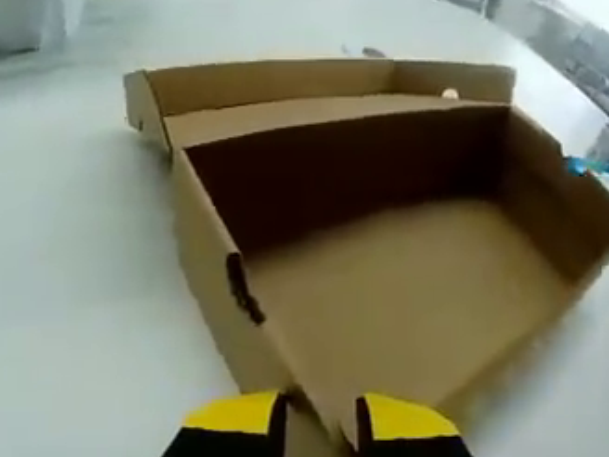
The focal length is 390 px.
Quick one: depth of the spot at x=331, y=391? Close to 18.5 cm.
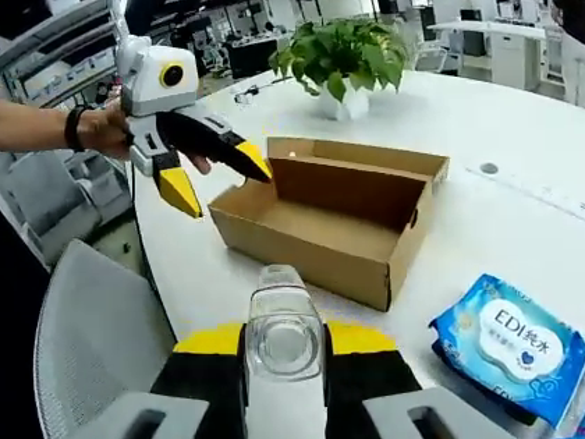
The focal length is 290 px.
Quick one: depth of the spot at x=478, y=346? Close to 21.9 cm.
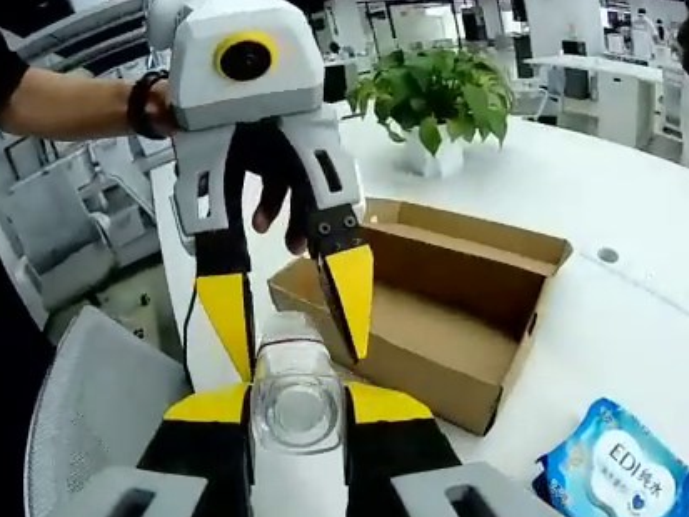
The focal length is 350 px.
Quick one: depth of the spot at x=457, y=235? Close to 54.8 cm.
